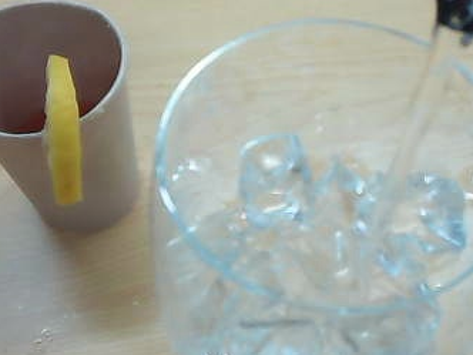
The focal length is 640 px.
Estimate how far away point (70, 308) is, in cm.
30.4
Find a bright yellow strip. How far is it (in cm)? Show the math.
Location: (61, 113)
Opposite edges: (58, 56), (65, 204)
Size in the image = √((65 − 58)² + (204 − 56)²) = 148 px
Physical size ≈ 5.3 cm
Distance = focal length × physical size / size in the image = 640 × 5.3 / 148 = 22.9 cm
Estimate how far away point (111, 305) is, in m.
0.306
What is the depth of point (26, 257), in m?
0.317
